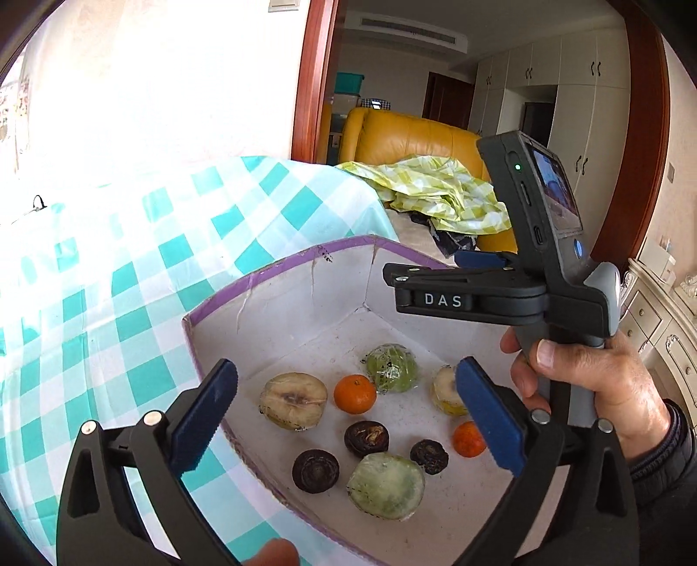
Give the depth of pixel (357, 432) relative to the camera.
About 21.7 centimetres.
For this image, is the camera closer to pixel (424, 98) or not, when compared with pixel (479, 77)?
No.
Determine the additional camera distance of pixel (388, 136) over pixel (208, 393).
About 109.5 centimetres.
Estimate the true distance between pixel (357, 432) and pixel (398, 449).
About 5.0 centimetres.
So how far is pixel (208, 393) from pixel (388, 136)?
About 137.0 centimetres.
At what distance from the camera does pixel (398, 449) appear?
About 22.5 centimetres.
